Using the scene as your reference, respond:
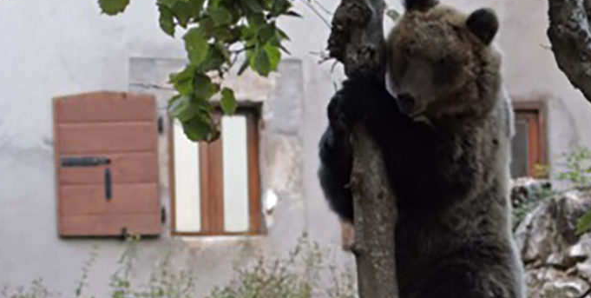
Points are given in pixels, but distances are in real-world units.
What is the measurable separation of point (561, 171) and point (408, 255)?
12635 mm

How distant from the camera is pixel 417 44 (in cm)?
782

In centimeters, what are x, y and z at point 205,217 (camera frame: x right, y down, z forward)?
(-69, 52, 2008)

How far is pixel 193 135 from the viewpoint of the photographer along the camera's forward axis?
7362mm

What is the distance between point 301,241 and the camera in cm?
1856

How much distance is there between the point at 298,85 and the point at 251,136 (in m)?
0.54

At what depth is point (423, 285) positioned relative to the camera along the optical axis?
7795mm

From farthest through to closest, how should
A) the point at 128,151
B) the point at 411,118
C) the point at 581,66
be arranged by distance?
the point at 128,151
the point at 411,118
the point at 581,66

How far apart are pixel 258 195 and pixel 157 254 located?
1.08 metres

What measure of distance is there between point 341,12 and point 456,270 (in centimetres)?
167

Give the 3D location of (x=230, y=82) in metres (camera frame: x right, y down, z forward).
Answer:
(-0.49, -0.50, 19.70)

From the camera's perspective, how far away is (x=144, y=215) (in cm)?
1932

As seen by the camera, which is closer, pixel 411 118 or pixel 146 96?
pixel 411 118

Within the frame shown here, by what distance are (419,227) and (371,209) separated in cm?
175

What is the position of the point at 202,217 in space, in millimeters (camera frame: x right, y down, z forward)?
(-711, 525, 20081)

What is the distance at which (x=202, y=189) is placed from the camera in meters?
20.1

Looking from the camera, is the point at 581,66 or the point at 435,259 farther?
the point at 435,259

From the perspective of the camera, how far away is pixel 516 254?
8.17 metres

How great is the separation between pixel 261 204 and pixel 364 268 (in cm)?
1387

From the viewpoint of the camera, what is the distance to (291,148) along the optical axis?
20.0 meters

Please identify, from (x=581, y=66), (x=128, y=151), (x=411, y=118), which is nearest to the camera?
(x=581, y=66)

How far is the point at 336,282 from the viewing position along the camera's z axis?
50.7ft

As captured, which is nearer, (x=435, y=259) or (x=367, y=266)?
(x=367, y=266)
